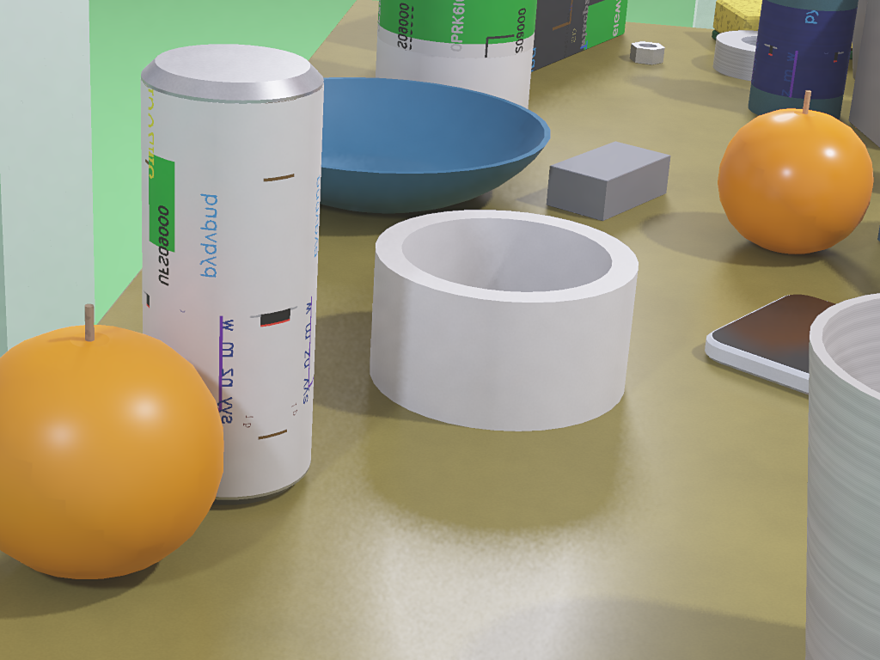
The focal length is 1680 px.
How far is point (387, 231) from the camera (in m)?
0.620
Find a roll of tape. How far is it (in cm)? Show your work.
Location: (499, 333)
Edge pixels: (373, 307), (630, 334)
Size in the image = sqrt((630 - 373)**2 + (334 - 307)**2) = 258 px
True size ~ 9.1 cm
Depth = focal length * true size / size in the image = 1680 * 9.1 / 258 = 59.3 cm
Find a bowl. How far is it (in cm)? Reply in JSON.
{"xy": [419, 143], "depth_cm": 86.4}
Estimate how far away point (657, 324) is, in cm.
68.0
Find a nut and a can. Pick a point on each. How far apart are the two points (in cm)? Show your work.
Nut: at (647, 52), depth ~ 108.7 cm
Can: at (237, 245), depth ~ 48.5 cm
Gap across the image ~ 24.7 cm
Depth gap = 108.7 - 48.5 = 60.2 cm
Total distance = sqrt(gap across the image**2 + depth gap**2) = sqrt(24.7**2 + 60.2**2) = 65.1 cm
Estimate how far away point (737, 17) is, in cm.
112.4
